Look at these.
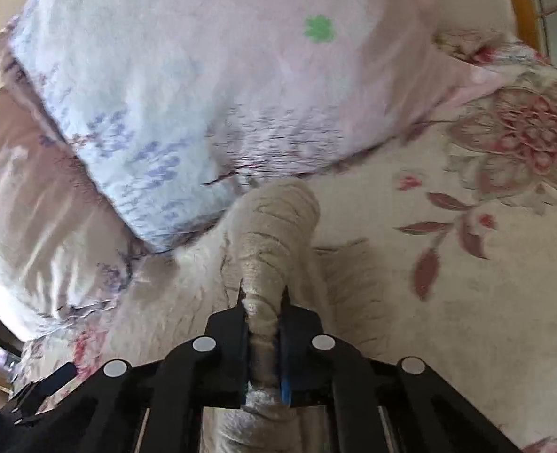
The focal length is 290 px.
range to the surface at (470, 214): 178 millimetres.
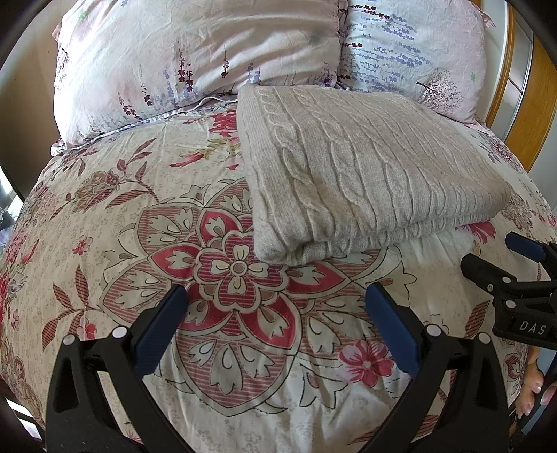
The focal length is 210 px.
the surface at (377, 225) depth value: 110 millimetres.
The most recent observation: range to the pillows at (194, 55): 194 millimetres.
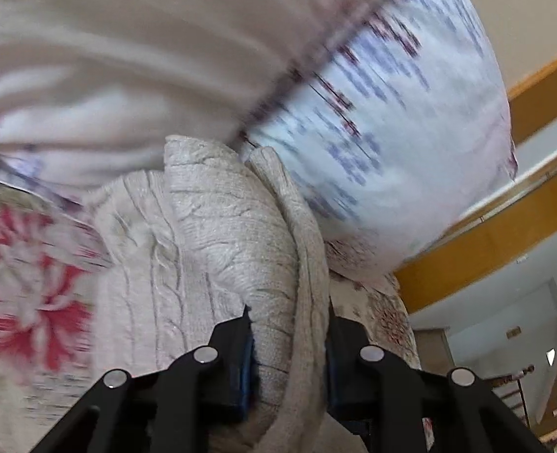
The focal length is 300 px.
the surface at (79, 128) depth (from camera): 147 millimetres.
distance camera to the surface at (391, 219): 359 millimetres.
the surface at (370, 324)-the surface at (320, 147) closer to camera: The surface at (320, 147).
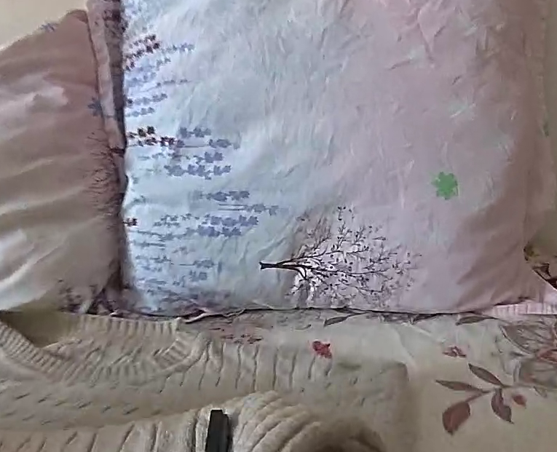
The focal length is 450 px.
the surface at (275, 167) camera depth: 379 millimetres.
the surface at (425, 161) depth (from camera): 367 millimetres.
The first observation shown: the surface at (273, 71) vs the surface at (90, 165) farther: The surface at (90, 165).
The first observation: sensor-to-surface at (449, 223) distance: 184 millimetres.
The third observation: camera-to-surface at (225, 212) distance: 121 millimetres.
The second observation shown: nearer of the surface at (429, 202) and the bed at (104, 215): The surface at (429, 202).
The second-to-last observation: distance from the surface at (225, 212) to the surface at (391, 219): 289 millimetres.
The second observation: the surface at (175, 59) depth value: 188 millimetres.
